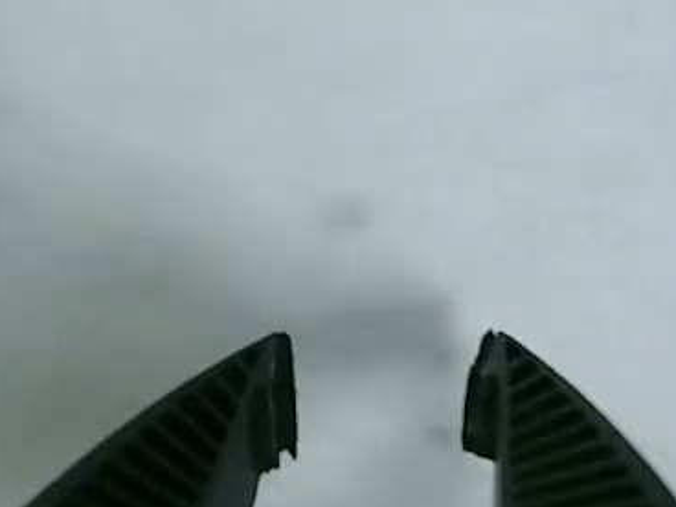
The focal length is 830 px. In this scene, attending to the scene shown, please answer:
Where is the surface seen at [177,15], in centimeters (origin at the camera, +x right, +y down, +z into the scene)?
(-2.4, -3.5, 12.3)

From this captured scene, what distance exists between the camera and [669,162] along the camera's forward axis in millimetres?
136

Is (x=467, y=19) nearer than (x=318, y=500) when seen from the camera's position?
Yes

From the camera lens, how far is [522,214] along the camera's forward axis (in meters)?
0.137

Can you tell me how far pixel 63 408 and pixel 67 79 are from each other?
0.187 feet

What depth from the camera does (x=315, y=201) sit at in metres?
0.134

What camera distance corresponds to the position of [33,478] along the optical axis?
148mm

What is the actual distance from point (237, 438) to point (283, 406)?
17 millimetres

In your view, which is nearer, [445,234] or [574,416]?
[574,416]

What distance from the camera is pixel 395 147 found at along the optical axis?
0.132 meters

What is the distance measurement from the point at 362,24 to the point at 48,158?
2.10 inches

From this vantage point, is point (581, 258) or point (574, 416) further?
point (581, 258)

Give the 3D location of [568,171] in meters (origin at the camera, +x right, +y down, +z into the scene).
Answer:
(0.038, -0.013, 0.135)

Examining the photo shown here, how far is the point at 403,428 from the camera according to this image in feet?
0.492

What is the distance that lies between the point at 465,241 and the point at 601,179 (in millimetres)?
24

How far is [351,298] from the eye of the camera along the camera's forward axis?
141 millimetres

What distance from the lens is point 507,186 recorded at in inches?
5.33

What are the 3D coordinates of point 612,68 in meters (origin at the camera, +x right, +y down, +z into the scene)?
(0.043, -0.029, 0.130)

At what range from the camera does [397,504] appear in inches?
6.12

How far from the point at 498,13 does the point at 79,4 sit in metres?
0.062

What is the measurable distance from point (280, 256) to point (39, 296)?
0.041 m
